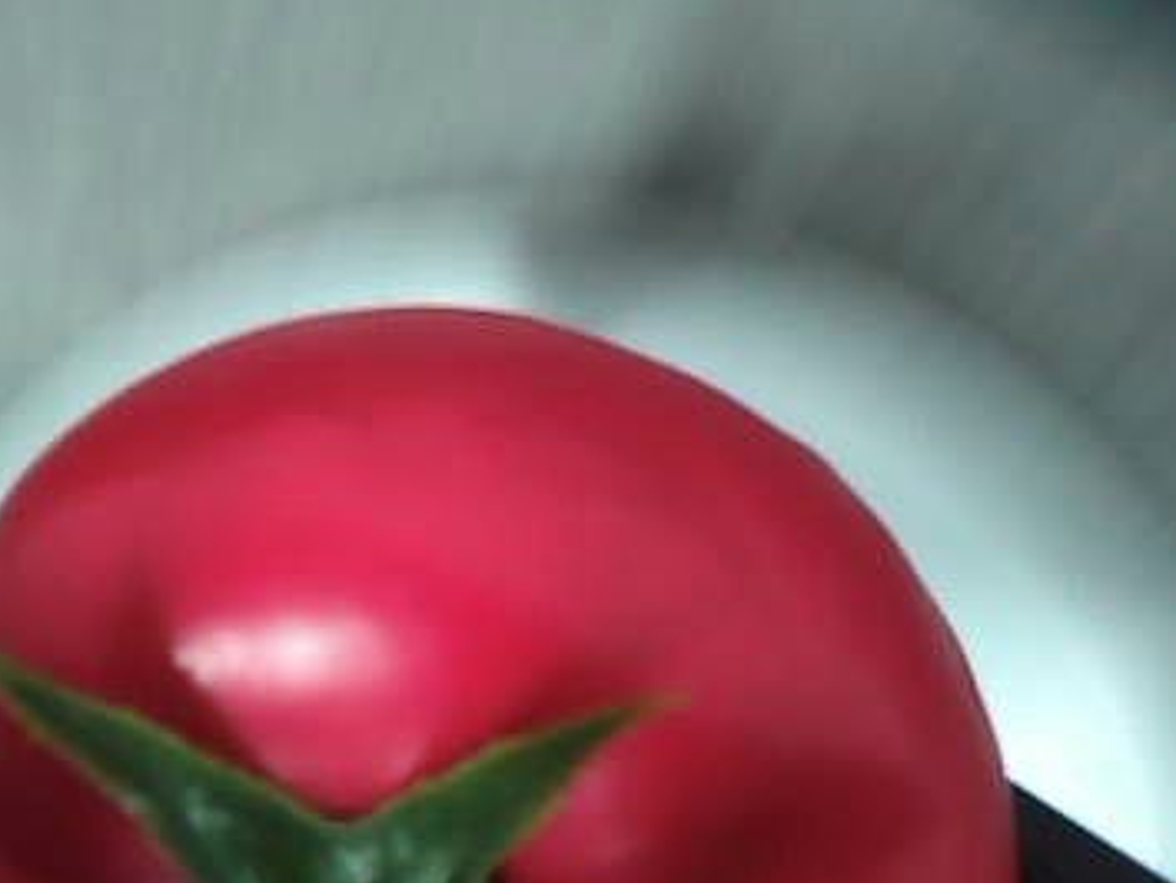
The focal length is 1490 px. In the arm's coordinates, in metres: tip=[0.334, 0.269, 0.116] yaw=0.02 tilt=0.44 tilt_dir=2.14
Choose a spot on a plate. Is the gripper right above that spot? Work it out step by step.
Plate: pixel (1161, 605)
Going straight down, the gripper lands at: (463, 796)
Error right in the picture ≈ 0.069 m
Error up in the picture ≈ 0.011 m
Picture right, in the arm's axes = (cos(yaw), sin(yaw)) = (cos(0.02), sin(0.02)) = (1.000, 0.020)
Picture up, in the arm's axes = (-sin(yaw), cos(yaw)) = (-0.020, 1.000)
Move = error right × picture right + error up × picture up = 0.069 × (1.000, 0.020) + 0.011 × (-0.020, 1.000) = (0.069, 0.012) m
Goal = tip + move = (0.334, 0.269) + (0.069, 0.012) = (0.403, 0.281) m
Length of the move = √(0.069² + 0.012²) = 0.070 m
Lined up (within 0.02 m)? 0.070 ≥ 0.02, so no
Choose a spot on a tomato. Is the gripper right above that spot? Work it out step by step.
Tomato: pixel (460, 741)
Going straight down, the gripper lands at: (463, 796)
Error right in the picture ≈ 0.010 m
Error up in the picture ≈ 0.015 m
Picture right, in the arm's axes = (cos(yaw), sin(yaw)) = (cos(0.02), sin(0.02)) = (1.000, 0.020)
Picture up, in the arm's axes = (-sin(yaw), cos(yaw)) = (-0.020, 1.000)
Move = error right × picture right + error up × picture up = 0.010 × (1.000, 0.020) + 0.015 × (-0.020, 1.000) = (0.010, 0.015) m
Goal = tip + move = (0.334, 0.269) + (0.010, 0.015) = (0.344, 0.284) m
Length of the move = √(0.010² + 0.015²) = 0.018 m
Lined up (within 0.02 m)? 0.018 < 0.02, so yes
